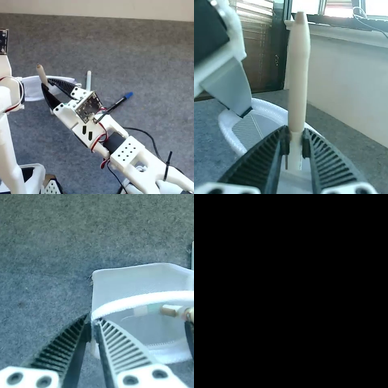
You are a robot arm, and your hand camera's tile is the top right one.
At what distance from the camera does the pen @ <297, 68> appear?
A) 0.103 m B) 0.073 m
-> A)
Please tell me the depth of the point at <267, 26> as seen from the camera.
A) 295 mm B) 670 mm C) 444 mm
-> B)
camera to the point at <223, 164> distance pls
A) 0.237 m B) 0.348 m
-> B)
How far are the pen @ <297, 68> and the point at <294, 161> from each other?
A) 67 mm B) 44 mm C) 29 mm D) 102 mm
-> A)
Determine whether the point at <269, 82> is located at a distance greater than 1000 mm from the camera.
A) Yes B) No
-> B)
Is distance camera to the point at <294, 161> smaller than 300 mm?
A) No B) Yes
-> B)
